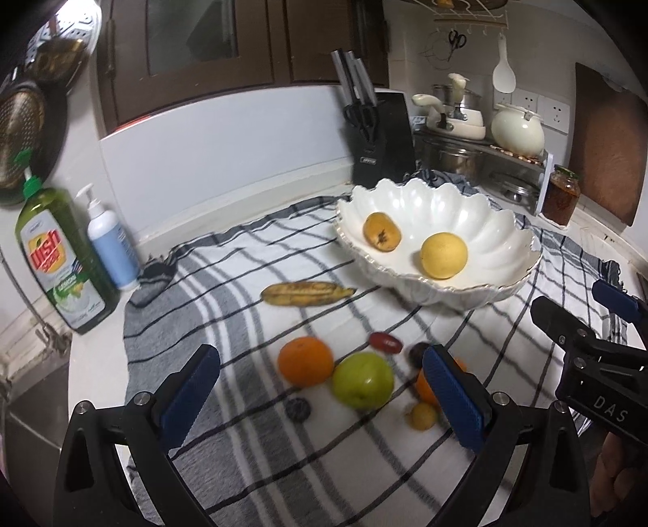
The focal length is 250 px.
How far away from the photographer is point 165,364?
0.221m

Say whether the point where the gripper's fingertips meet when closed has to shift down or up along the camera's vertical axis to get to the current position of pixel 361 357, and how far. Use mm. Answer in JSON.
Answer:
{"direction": "down", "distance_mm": 27}

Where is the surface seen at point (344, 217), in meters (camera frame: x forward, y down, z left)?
(0.327, -0.078, -0.031)

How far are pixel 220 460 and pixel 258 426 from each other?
4.7 centimetres

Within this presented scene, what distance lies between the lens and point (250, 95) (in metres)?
0.359

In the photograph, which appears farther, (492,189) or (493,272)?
(492,189)

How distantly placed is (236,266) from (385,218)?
0.226 metres

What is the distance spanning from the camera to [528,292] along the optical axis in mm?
260

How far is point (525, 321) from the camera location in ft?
0.741

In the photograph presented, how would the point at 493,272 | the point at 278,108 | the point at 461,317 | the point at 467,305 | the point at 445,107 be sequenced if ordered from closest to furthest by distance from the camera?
the point at 467,305 → the point at 461,317 → the point at 493,272 → the point at 278,108 → the point at 445,107

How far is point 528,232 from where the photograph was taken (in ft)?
0.834

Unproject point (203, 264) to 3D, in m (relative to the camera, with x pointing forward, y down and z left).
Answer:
(0.363, -0.018, 0.187)

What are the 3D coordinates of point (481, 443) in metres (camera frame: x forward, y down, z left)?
(0.050, 0.051, -0.048)

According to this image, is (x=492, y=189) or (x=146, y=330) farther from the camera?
(x=492, y=189)

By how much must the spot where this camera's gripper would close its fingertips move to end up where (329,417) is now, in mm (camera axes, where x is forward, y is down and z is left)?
(50, 81, -7)

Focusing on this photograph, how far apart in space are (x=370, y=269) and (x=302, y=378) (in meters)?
0.125

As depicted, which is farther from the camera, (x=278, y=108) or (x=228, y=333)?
(x=278, y=108)

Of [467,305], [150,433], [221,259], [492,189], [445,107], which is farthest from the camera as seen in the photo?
[492,189]

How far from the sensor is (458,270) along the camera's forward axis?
0.856ft

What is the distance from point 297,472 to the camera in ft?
0.474

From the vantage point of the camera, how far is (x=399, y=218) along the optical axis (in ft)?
1.272

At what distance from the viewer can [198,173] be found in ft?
1.258

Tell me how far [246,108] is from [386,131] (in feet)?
0.927

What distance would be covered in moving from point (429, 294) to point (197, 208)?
410 millimetres

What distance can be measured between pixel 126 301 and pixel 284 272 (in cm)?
26.8

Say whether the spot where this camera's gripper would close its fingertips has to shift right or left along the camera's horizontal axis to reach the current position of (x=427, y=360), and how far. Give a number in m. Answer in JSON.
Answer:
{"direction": "right", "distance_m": 0.048}

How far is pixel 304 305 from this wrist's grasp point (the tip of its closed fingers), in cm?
14.1
